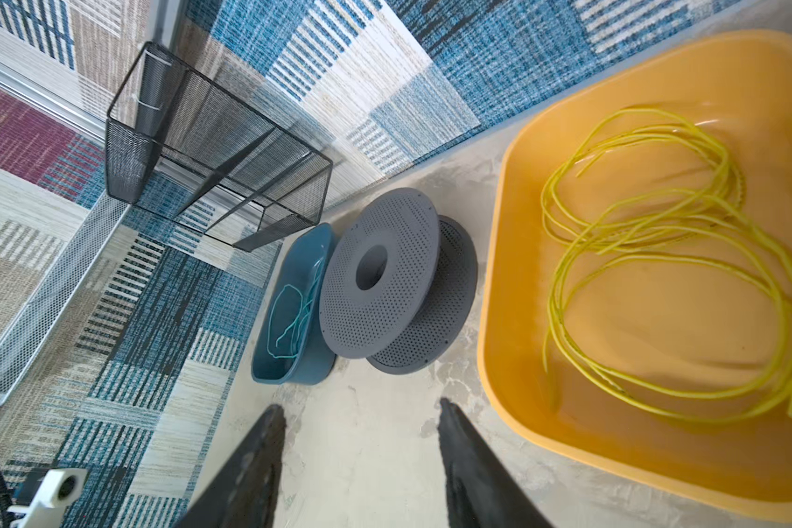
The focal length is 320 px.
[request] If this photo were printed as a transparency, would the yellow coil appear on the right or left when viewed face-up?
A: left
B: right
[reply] B
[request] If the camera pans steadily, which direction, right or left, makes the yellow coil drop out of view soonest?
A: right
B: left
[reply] B
